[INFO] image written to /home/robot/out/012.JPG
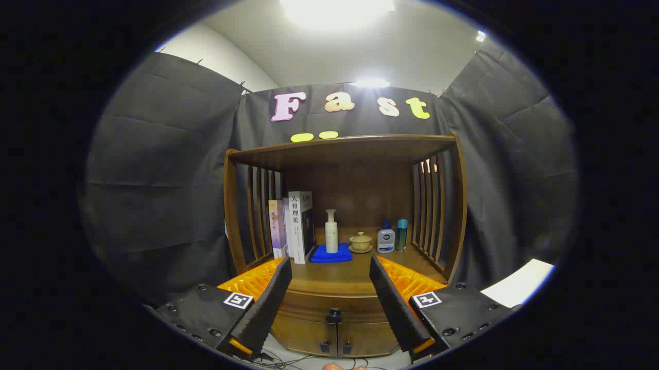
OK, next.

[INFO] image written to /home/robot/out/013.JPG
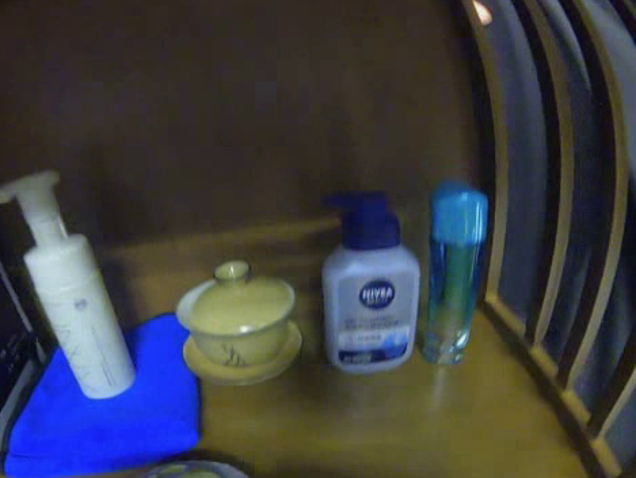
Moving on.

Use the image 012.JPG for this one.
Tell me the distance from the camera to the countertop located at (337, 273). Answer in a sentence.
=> The z-distance from the camera to the countertop located at (337, 273) is 0.409 meters.
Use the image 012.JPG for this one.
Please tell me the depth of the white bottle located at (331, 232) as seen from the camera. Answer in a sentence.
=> The range from the camera to the white bottle located at (331, 232) is 0.543 meters.
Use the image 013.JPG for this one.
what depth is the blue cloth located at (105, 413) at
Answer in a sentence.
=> The picture puts the blue cloth located at (105, 413) at a depth of 0.227 meters.
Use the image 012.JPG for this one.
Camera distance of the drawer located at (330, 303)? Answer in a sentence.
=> The depth at the drawer located at (330, 303) is 0.291 meters.
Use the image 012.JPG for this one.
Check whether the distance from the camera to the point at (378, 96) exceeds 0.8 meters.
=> Yes.
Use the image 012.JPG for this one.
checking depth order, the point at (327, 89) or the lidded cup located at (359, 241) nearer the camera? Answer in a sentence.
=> Comparing how far the point at (327, 89) and the lidded cup located at (359, 241) are from the camera, the nearer is the lidded cup located at (359, 241).
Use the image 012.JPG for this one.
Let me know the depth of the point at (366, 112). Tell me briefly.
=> The depth of the point at (366, 112) is 1.180 meters.
